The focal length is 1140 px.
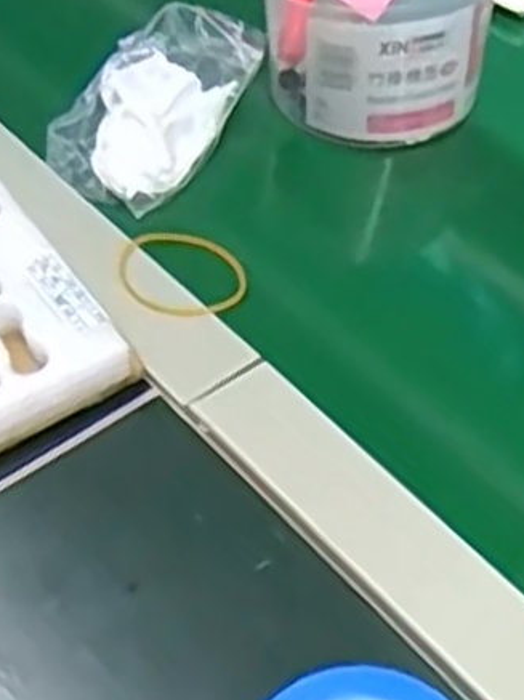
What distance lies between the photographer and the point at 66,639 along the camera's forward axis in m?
0.384

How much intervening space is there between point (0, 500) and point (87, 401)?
4.9 cm

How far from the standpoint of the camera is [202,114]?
55.3cm

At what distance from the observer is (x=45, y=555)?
16.00 inches

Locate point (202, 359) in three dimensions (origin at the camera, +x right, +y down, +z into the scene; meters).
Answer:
(-0.024, 0.004, 0.463)

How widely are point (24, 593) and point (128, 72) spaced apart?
0.277 m

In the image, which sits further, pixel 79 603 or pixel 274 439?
pixel 274 439

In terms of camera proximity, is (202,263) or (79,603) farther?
(202,263)

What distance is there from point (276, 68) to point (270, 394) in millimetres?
195

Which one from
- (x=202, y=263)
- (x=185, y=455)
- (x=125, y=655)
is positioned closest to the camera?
(x=125, y=655)

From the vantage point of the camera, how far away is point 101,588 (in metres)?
0.393

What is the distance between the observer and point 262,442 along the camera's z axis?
43.9 cm

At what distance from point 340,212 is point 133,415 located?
0.236m

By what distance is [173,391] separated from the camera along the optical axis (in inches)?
17.81

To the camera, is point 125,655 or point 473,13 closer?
point 125,655

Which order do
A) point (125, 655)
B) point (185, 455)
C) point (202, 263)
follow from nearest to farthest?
point (125, 655)
point (185, 455)
point (202, 263)

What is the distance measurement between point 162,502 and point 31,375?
0.069m

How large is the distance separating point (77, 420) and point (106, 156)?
0.153 metres

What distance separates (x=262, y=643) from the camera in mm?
386

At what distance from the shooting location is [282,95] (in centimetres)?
57.5

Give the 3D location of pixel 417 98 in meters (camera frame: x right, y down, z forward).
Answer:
(0.076, -0.123, 0.551)

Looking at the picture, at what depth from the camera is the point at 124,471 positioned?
16.86 inches

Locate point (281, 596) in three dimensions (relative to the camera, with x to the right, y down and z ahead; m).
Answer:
(0.007, 0.086, 0.399)
